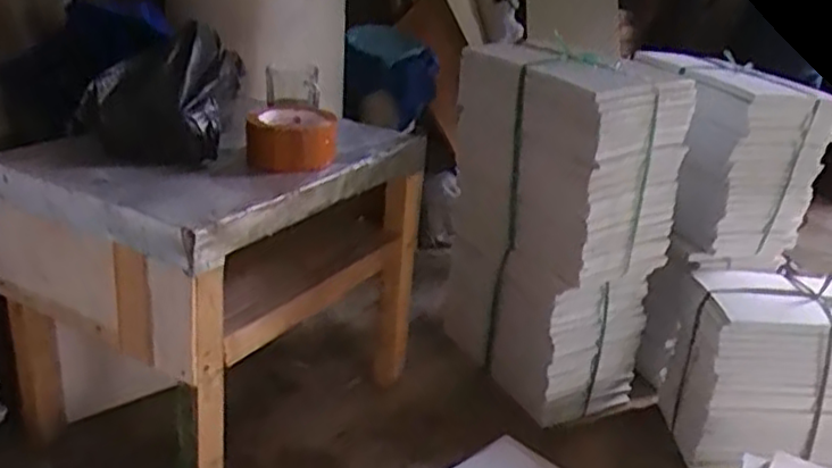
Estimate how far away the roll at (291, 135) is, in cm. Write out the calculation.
Endpoints: (245, 139), (336, 139)
Actual size ≈ 10.7 cm
Apparent size = 336 - 245 = 91 px
Focal length ≈ 750 px
Distance from the camera = focal length × actual size / apparent size = 750 × 10.7 / 91 = 88.2 cm
